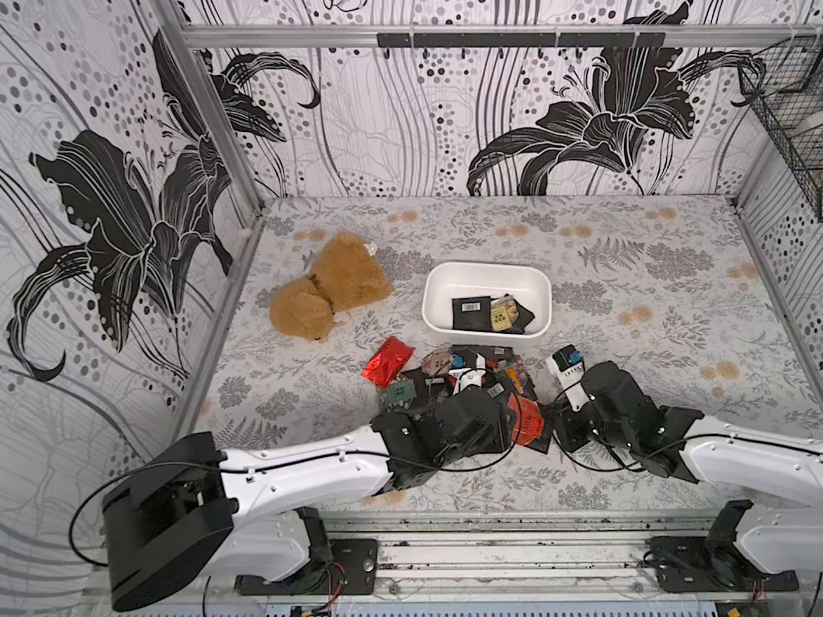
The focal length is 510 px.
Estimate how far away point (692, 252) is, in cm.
113.9
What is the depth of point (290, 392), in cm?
94.1
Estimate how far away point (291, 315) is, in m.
0.929
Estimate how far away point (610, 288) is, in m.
1.078
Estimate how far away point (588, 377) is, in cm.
70.7
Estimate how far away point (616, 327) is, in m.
1.021
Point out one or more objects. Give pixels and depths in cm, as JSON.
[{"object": "brown teddy bear", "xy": [348, 273], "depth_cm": 97.1}, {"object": "shiny red foil tea bag", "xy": [385, 364], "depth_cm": 94.3}]
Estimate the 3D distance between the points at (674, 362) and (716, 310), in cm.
16.0
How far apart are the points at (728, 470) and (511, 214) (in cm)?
75.5
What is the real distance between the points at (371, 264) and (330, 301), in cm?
10.5
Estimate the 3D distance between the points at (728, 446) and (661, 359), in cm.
41.5
